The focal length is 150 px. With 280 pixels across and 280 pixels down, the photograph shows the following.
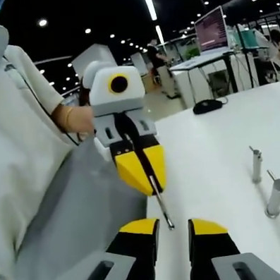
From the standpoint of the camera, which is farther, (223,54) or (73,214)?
(223,54)

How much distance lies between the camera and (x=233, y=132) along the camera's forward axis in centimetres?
31.8

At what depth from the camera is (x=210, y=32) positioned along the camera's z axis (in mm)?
584

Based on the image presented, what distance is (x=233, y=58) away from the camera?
1470mm

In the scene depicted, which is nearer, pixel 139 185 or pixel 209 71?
pixel 139 185

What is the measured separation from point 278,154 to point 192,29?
5.695 m

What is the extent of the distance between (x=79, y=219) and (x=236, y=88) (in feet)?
3.231

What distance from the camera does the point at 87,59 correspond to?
12.934ft

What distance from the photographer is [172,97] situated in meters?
3.695

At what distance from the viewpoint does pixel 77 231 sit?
0.201 m

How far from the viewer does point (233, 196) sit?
0.627ft

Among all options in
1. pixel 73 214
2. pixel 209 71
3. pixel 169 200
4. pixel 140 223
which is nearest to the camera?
pixel 140 223

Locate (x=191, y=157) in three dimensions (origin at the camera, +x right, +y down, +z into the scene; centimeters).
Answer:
(11.7, 3.8, 32.6)

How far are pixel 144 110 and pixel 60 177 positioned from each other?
0.191 m

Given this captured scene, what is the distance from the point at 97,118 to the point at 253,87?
209.7cm

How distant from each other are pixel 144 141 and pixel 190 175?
0.166 m

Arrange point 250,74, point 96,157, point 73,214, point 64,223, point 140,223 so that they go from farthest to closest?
point 250,74
point 96,157
point 73,214
point 64,223
point 140,223

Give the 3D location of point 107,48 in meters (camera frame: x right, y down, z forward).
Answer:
(-1.230, -3.078, 4.306)

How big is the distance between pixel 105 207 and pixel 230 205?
0.224m

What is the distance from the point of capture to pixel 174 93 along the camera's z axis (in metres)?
3.632

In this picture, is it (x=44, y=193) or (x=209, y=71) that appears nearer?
(x=44, y=193)

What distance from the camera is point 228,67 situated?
693 millimetres

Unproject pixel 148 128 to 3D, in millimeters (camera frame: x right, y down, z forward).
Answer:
(10, -15, 182)
